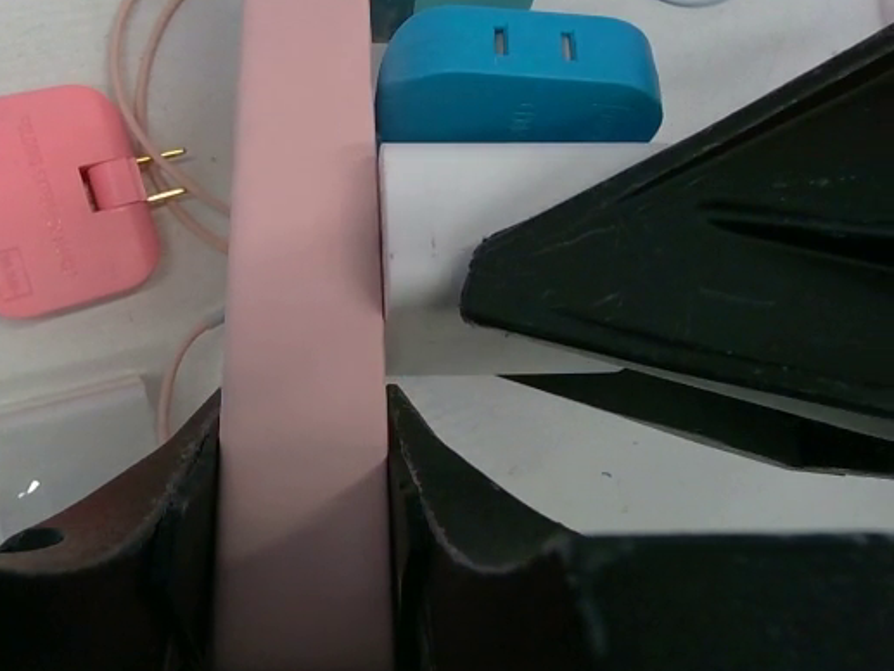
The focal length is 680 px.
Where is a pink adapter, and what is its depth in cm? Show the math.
Position in the image: (35, 170)
Endpoints: (27, 93), (92, 301)
Size in the image = √((92 − 27)² + (301 − 93)²) = 218 px
Physical size ≈ 6.4 cm
Distance from the camera = focal length × physical size / size in the image = 680 × 6.4 / 218 = 20.0 cm
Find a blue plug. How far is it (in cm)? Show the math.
Position in the image: (469, 75)
Endpoints: (379, 75), (656, 75)
Size in the image = 656 − 379 = 277 px
Physical size ≈ 5.3 cm
Distance from the camera = focal length × physical size / size in the image = 680 × 5.3 / 277 = 13.0 cm
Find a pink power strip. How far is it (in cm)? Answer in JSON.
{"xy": [303, 536], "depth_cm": 10.0}
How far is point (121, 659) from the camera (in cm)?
6.1
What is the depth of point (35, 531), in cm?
7.7
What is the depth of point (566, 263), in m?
0.10
